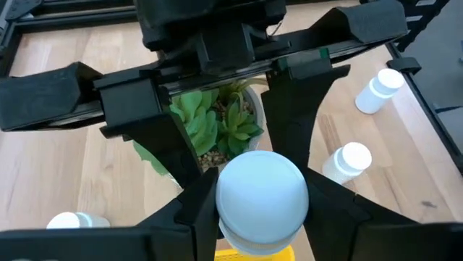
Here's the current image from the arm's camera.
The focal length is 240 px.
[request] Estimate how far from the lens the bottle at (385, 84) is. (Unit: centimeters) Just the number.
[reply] 34.5
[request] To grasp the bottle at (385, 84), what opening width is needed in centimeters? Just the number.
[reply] 3.8
